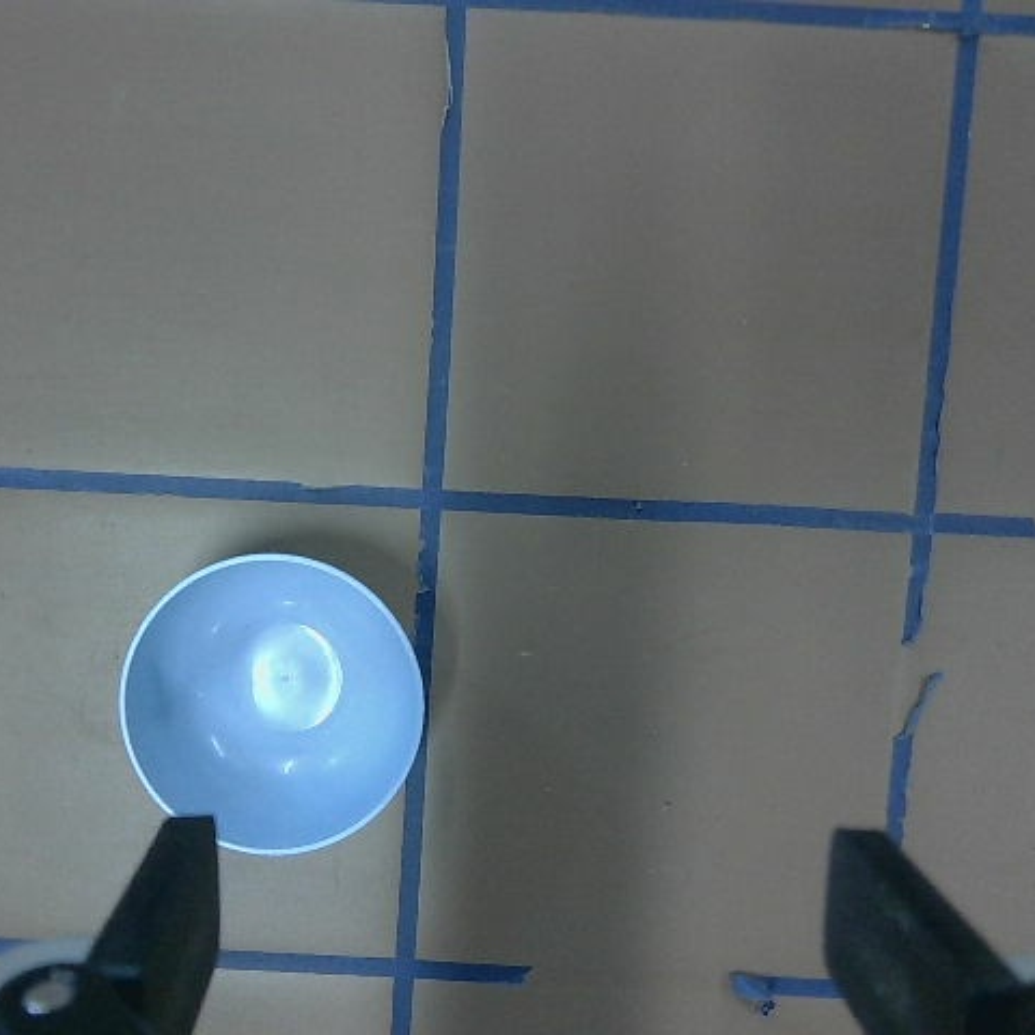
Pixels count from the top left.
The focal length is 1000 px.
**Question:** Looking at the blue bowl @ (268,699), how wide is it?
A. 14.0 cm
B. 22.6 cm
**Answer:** A. 14.0 cm

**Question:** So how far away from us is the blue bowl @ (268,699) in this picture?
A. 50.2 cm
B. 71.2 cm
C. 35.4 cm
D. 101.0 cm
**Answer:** A. 50.2 cm

